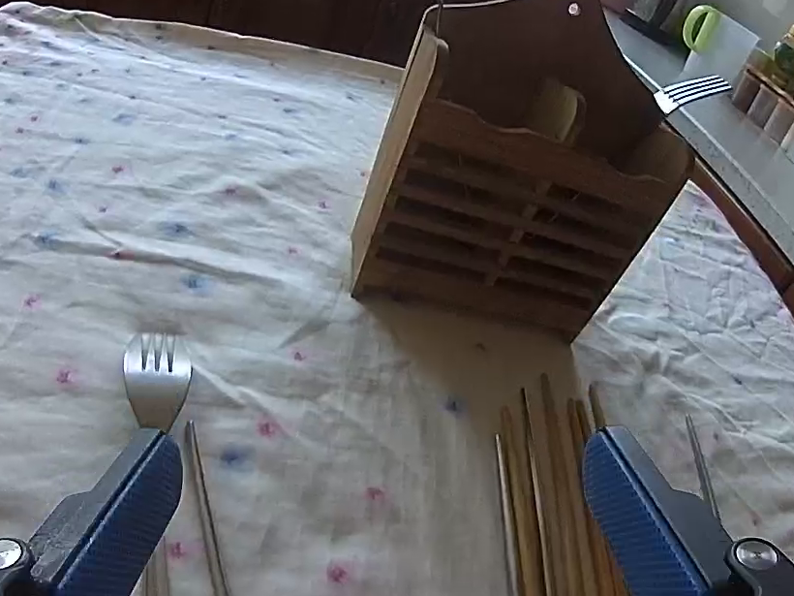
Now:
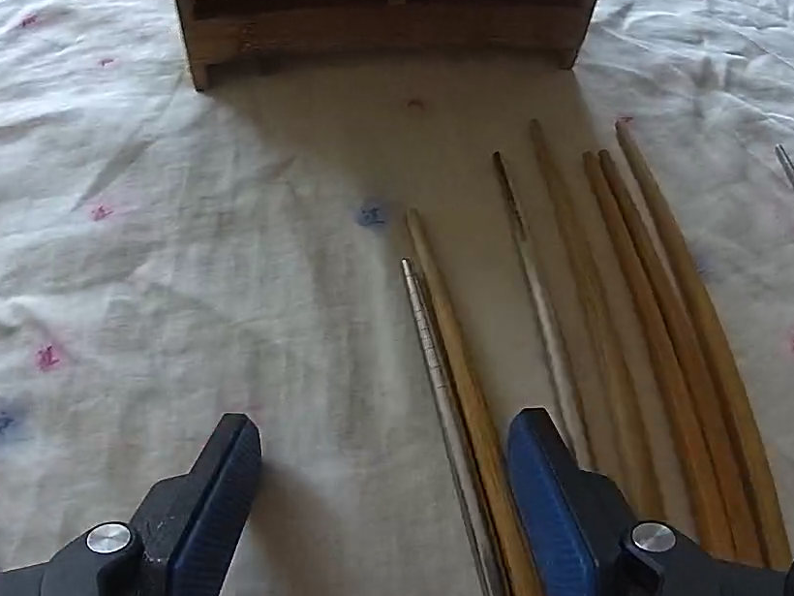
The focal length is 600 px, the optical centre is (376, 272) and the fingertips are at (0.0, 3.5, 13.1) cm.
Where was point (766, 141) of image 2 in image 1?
[680, 410]
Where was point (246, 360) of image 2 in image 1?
[382, 463]
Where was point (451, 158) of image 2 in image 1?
[497, 384]
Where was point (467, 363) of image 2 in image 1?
[520, 491]
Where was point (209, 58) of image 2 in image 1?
[370, 281]
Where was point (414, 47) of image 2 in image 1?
[487, 312]
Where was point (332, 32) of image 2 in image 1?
[446, 290]
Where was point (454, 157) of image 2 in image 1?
[498, 384]
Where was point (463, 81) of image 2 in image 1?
[509, 339]
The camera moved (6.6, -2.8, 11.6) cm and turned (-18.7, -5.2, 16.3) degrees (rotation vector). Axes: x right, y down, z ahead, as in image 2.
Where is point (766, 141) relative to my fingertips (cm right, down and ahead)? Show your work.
Match in image 1: (680, 410)
Lens distortion: too large to triangulate
Depth by eye ≈ 19.5 cm
Right of the camera ≈ 15.3 cm
Down from the camera ≈ -5.2 cm
Offset = (right, down, depth) - fingertips = (15.3, -5.2, 19.5) - (0.0, 3.5, 13.1) = (15.3, -8.7, 6.4) cm
Between the fingers? no
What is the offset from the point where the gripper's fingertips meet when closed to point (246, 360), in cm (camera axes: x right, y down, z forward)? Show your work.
Match in image 1: (382, 463)
Lens distortion: small
Corrected for the turn = (382, 463) rotated by (18.7, 5.2, -16.3) degrees = (459, 248)
Shift in x = 459 - 246 = 213 px
Pixels from centre = 459 - 376 = 83 px
Depth = (focal length * move right - pixels from centre * move ahead) / shift = (600 * 6.6 - 83 * 11.6) / 213 = (3960 - 962.8) / 213 = 2997.2 / 213 = 14.1 cm
Right of the camera = (x - centre x) * depth / focal length = (246 - 376) * 14.1 / 600 = -3.1 cm
Down from the camera = (y - centre y) * depth / focal length = (360 - 272) * 14.1 / 600 = 2.1 cm
Offset = (right, down, depth) - fingertips = (-3.1, 2.1, 14.1) - (0.0, 3.5, 13.1) = (-3.1, -1.4, 1.0) cm
Between the fingers? maybe
